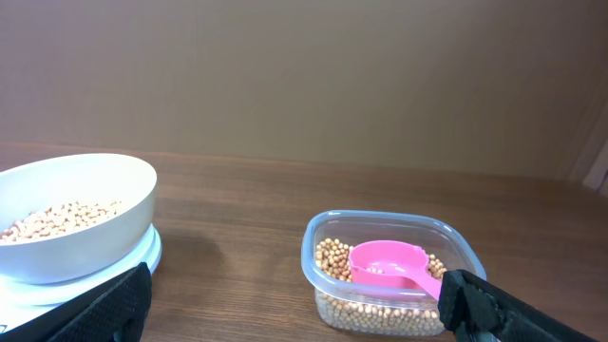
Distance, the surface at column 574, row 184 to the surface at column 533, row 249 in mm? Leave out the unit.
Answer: 305
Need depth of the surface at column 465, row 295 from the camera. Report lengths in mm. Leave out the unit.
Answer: 85
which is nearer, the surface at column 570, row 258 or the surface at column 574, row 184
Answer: surface at column 570, row 258
